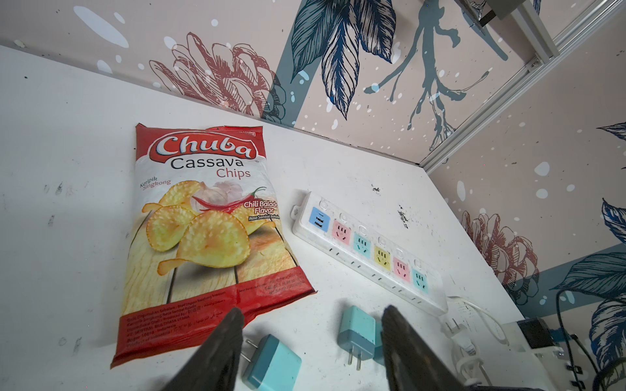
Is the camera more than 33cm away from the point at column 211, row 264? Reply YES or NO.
NO
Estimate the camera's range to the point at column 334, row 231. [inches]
14.0in
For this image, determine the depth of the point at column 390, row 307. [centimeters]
9.5cm
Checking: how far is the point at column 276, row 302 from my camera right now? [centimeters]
24.0cm
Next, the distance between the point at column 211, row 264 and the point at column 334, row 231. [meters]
0.190m
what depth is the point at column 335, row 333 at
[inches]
11.4in
